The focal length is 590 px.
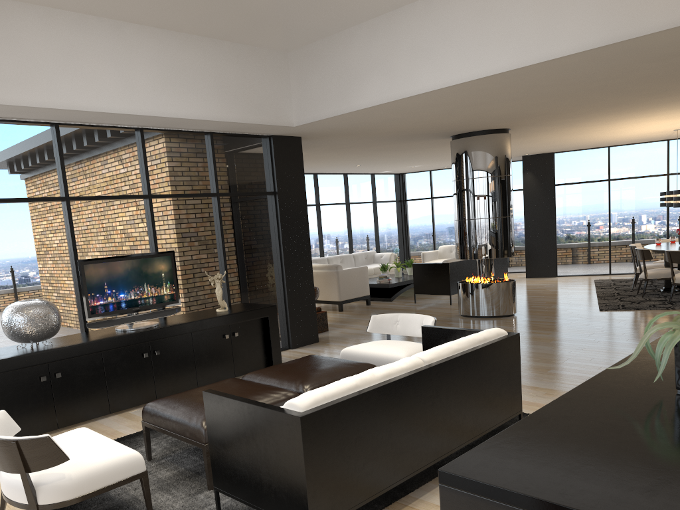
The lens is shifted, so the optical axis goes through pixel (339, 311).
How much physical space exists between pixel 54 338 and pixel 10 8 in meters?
2.79

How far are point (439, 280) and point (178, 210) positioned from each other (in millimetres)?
5327

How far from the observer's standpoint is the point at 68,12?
500 cm

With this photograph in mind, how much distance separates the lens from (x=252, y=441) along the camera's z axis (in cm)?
294

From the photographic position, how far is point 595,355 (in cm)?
618

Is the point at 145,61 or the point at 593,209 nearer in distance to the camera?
the point at 145,61

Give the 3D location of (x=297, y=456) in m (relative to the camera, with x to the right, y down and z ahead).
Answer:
(-0.19, 0.67, 2.69)

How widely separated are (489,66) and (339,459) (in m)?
3.79

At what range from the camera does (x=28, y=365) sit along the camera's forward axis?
4.78 metres

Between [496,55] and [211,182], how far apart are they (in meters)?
3.45

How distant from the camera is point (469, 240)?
28.7ft

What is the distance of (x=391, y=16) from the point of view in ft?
18.5

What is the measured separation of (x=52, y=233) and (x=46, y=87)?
1.36 metres

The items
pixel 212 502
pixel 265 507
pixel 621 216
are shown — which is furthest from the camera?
pixel 621 216

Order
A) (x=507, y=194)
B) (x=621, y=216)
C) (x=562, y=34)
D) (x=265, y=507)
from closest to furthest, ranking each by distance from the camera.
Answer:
(x=265, y=507), (x=562, y=34), (x=507, y=194), (x=621, y=216)

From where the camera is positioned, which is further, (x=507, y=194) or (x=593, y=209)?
(x=593, y=209)

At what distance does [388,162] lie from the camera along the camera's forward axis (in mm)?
12055

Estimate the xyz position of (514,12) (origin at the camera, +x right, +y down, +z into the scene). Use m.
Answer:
(1.43, -2.44, 4.78)

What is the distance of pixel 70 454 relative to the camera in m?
3.23

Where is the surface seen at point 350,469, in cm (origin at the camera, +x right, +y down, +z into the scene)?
(5, 78, 289)

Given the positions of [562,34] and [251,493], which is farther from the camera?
[562,34]

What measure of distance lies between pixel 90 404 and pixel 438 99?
443 cm

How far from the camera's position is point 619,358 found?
5.98 metres
